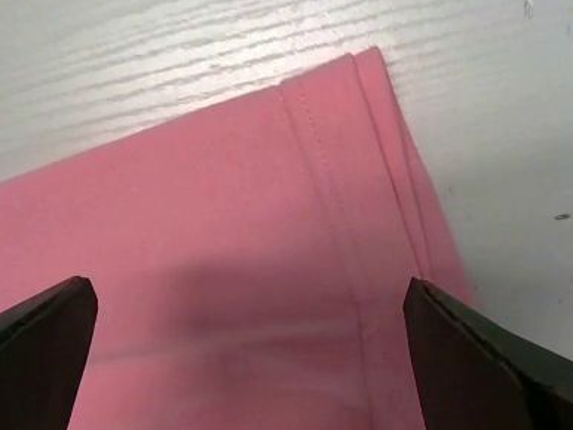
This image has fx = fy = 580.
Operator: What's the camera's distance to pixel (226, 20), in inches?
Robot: 7.3in
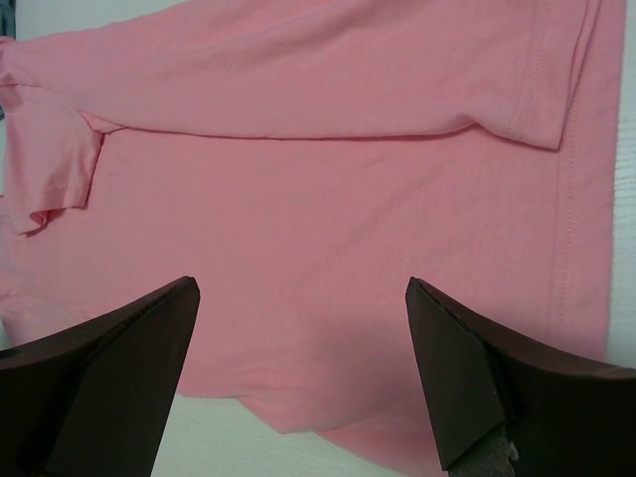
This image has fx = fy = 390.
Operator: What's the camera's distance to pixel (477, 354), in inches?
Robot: 3.4in
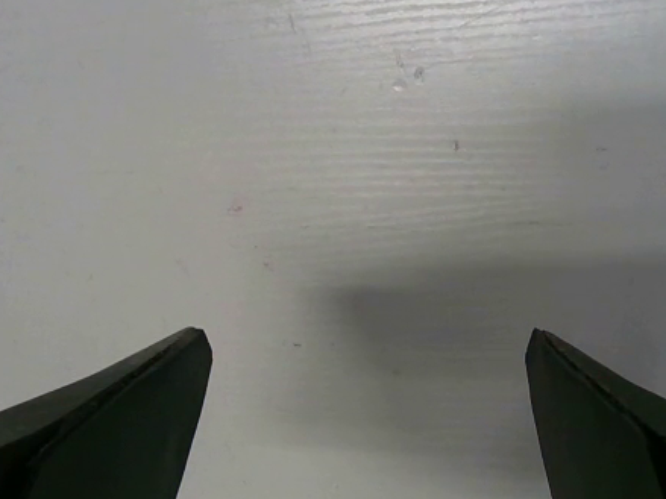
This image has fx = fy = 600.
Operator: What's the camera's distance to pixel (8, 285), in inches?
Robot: 9.9in
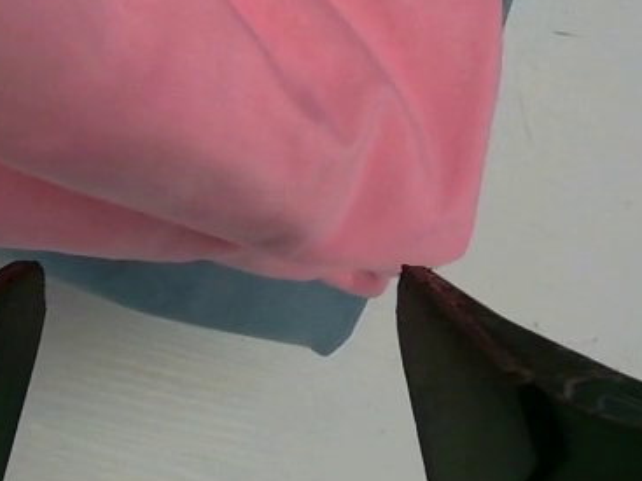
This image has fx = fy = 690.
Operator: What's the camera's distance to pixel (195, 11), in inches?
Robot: 5.6in
